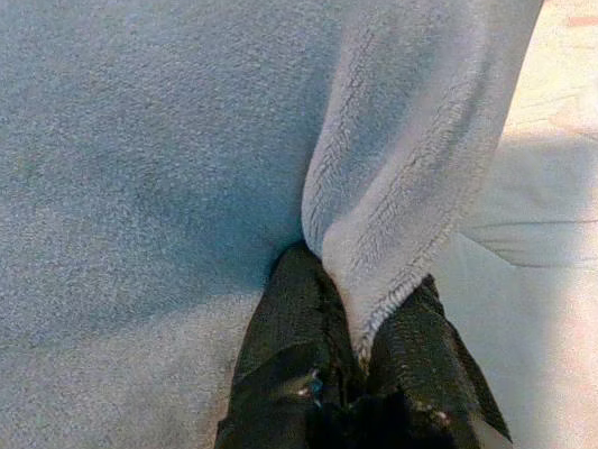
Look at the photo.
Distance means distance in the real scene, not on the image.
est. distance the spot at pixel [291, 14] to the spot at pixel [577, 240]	27 cm
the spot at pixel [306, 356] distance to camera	6 cm
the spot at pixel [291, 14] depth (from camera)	8 cm
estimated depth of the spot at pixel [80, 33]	8 cm
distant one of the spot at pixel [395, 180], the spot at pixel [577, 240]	The spot at pixel [577, 240]
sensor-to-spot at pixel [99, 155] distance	8 cm
